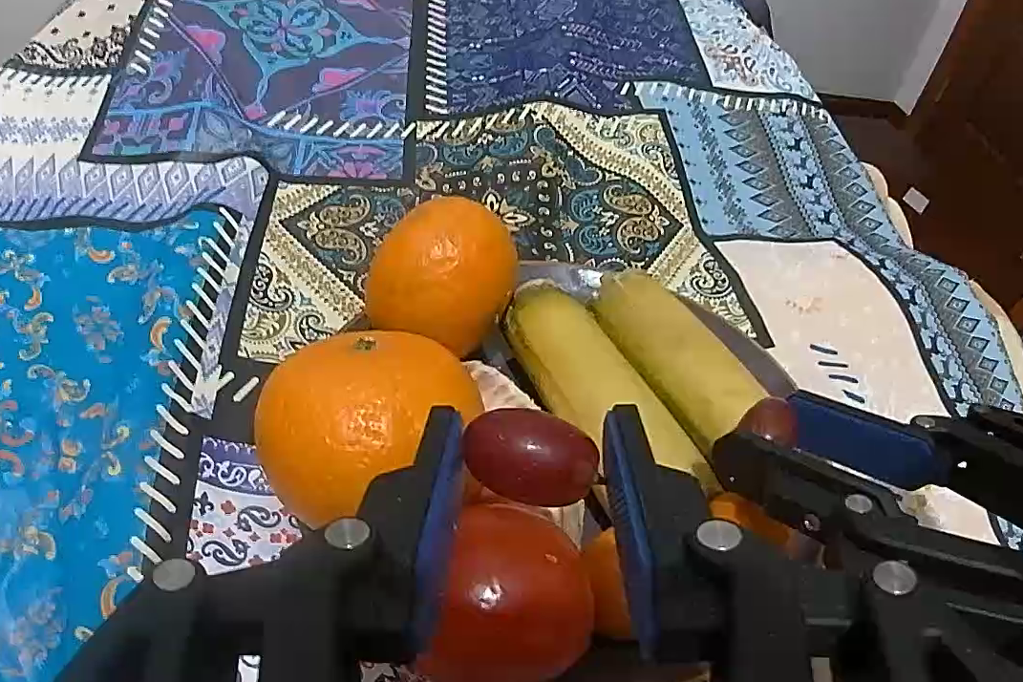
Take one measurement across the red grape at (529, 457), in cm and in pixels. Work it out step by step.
True size ≈ 1.9 cm
Edge pixels: (518, 502), (541, 411)
Size in the image = √((541 - 518)² + (502 - 411)²) = 94 px
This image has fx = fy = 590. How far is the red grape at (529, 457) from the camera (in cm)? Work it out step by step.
Depth = focal length × true size / size in the image = 590 × 1.9 / 94 = 11.9 cm
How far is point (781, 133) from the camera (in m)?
0.390
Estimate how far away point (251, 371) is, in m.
0.203
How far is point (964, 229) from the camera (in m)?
1.542
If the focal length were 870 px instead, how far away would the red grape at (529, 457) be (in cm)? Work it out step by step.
Depth = focal length × true size / size in the image = 870 × 1.9 / 94 = 17.6 cm
